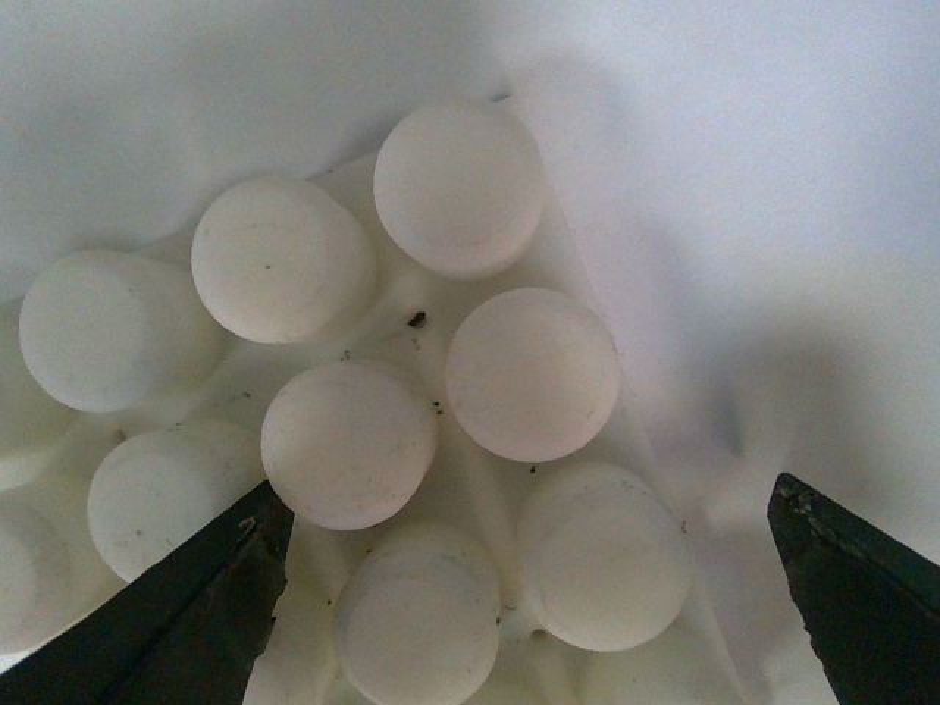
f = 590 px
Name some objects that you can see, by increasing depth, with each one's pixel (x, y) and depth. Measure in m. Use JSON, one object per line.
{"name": "white round candle", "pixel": [532, 375], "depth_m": 0.082}
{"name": "white round candle", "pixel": [460, 185], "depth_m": 0.083}
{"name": "white round candle", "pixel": [345, 444], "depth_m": 0.085}
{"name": "white round candle", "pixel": [605, 566], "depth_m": 0.085}
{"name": "white round candle", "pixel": [276, 259], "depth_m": 0.086}
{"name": "white round candle", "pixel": [416, 623], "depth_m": 0.087}
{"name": "white round candle", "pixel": [154, 491], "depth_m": 0.091}
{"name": "white round candle", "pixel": [100, 331], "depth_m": 0.091}
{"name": "white round candle", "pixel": [35, 570], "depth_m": 0.095}
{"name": "white plastic tray", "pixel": [414, 316], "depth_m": 0.102}
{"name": "white round candle", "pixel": [31, 420], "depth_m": 0.102}

